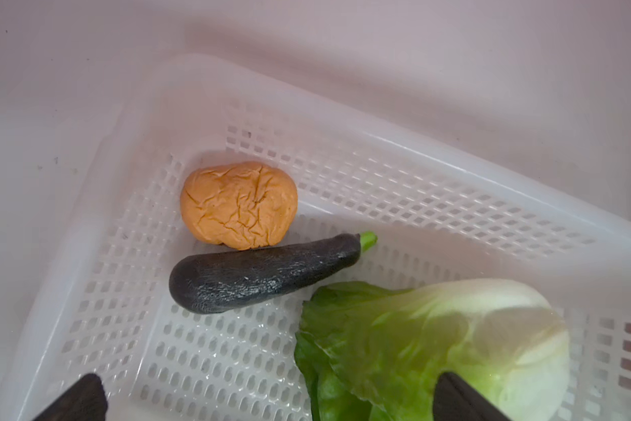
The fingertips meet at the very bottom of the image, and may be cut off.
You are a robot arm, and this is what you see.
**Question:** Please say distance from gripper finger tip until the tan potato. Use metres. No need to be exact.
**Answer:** 0.15 meters

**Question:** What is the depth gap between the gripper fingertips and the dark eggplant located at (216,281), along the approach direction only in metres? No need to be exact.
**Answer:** 0.13 meters

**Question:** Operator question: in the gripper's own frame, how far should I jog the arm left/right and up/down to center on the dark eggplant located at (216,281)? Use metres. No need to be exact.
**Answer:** 0.03 meters left; 0.07 meters down

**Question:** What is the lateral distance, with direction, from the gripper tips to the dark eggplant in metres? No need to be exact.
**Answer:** 0.03 meters left

